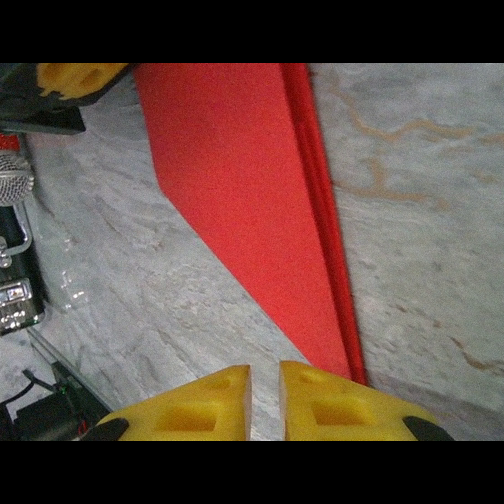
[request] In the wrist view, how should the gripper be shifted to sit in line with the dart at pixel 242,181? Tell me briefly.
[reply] 8 millimeters left and 39 millimeters up, roughly.
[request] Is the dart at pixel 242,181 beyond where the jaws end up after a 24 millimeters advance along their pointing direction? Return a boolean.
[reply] true
